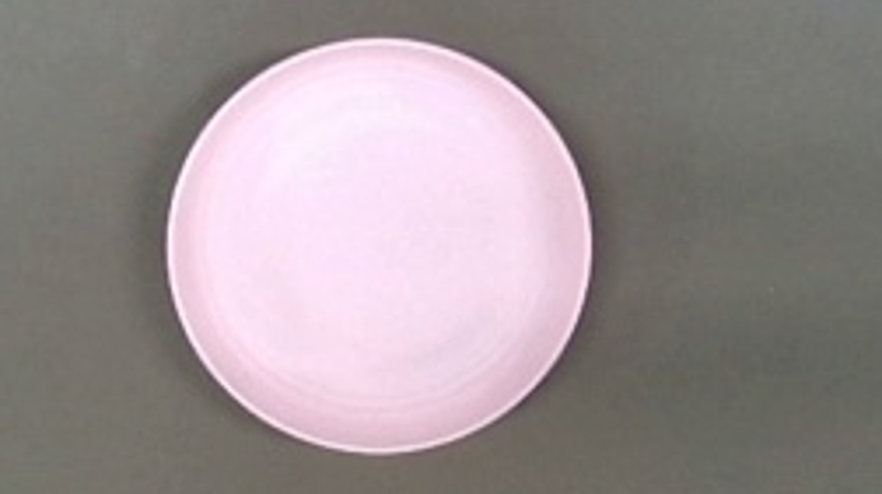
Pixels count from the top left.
camera-to-pink plate @ (379,243) distance:
0.664 meters
the pink plate @ (379,243)_width:
0.200 meters
